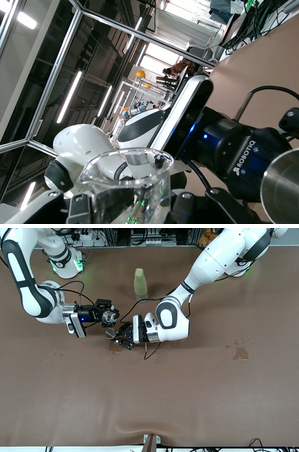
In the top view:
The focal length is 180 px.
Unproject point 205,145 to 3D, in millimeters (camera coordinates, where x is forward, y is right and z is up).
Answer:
(220, 66, -40)

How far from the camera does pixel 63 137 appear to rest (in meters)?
0.468

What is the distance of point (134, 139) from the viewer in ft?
0.963

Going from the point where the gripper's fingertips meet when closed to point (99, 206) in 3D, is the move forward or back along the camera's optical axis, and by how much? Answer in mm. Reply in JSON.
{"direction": "back", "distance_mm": 58}

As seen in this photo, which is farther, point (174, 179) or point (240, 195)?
point (174, 179)

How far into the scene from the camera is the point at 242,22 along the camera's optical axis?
3.386 feet

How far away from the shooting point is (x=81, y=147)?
17.21 inches

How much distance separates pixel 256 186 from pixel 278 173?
7.3cm

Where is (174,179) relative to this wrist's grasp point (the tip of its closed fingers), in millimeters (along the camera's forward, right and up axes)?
(139, 52, -53)

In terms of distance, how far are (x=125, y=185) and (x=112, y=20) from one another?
1.499 m

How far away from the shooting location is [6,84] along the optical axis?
2.436 metres

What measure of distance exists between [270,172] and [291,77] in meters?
0.509

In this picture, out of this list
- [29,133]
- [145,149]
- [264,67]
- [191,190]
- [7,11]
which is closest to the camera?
[145,149]

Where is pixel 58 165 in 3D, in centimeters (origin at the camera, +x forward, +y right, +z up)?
(52.4, -27.0, -15.5)

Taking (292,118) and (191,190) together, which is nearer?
(292,118)

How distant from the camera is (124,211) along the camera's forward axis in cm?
10.5

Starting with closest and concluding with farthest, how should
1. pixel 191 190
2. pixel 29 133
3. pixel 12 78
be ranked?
pixel 191 190 → pixel 29 133 → pixel 12 78

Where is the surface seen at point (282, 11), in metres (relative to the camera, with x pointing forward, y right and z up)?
(0.716, 0.524, 0.405)

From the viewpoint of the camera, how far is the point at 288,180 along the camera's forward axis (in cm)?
11.1

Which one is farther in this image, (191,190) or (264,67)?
(191,190)

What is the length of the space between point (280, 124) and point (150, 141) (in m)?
0.137

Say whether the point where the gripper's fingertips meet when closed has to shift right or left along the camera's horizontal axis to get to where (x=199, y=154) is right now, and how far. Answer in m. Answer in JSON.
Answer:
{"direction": "right", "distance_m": 0.072}

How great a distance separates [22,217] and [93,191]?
3.6 centimetres

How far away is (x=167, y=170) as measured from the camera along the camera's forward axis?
11.8 cm

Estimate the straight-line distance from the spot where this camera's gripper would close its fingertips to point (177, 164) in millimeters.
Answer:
89

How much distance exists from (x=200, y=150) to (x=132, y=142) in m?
0.113

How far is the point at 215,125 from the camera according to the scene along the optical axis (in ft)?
0.737
